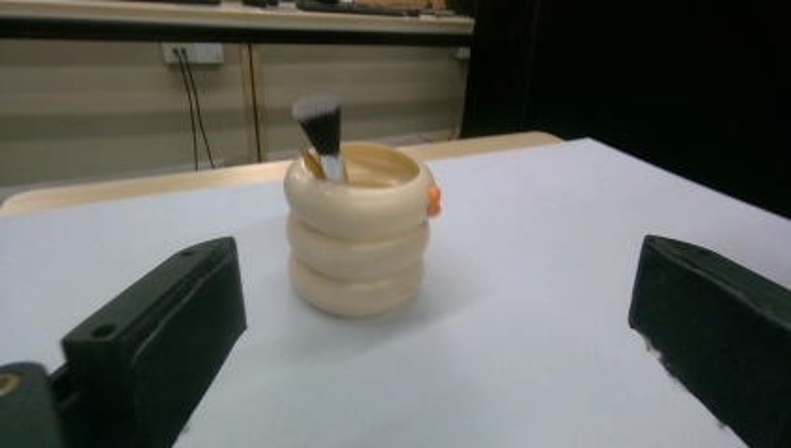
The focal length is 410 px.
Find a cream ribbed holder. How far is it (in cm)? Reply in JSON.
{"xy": [359, 221], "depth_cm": 23.8}
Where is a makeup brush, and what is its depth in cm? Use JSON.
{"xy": [318, 109], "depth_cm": 21.0}
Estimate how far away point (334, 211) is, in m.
0.237
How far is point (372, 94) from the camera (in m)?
1.667
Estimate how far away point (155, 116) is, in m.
1.274
